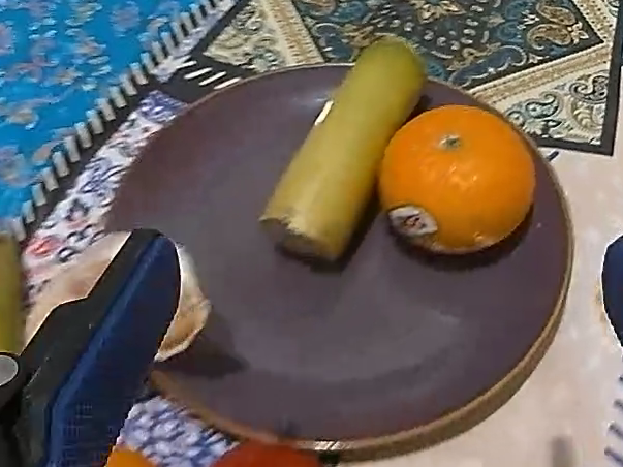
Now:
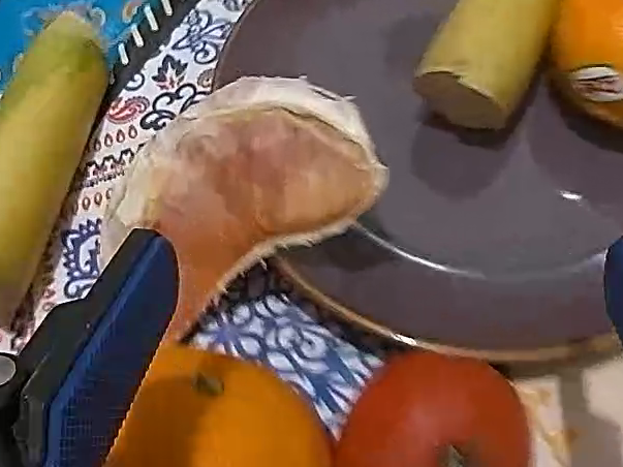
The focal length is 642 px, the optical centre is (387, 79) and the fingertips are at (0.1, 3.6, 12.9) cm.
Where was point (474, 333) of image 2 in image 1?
[303, 427]
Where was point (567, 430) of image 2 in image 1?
out of view
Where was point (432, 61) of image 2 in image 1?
[269, 209]
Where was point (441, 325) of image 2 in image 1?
[276, 422]
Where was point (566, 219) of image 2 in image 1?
[391, 331]
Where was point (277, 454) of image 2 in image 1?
out of view
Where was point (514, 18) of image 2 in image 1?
[339, 167]
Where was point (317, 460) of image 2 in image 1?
out of view
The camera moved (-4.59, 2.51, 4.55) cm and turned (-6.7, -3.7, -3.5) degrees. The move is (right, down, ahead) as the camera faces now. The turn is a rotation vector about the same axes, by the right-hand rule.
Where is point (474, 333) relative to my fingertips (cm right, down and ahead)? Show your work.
Same point in image 1: (303, 427)
Lens distortion: too large to triangulate
Depth ≈ 16.2 cm
Right of the camera ≈ 2.4 cm
Down from the camera ≈ 6.8 cm
From the fingertips = (right, down, depth) - fingertips = (2.4, 6.8, 16.2) - (0.1, 3.6, 12.9) = (2.3, 3.2, 3.3) cm
Between the fingers? no
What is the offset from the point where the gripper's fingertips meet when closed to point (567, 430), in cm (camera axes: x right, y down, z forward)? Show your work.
Same point in image 1: out of view, so can't triangulate
Depth ≈ 15.7 cm
Right of the camera ≈ 5.1 cm
Down from the camera ≈ 9.9 cm
From the fingertips = (right, down, depth) - fingertips = (5.1, 9.9, 15.7) - (0.1, 3.6, 12.9) = (5.0, 6.3, 2.8) cm
Between the fingers? no
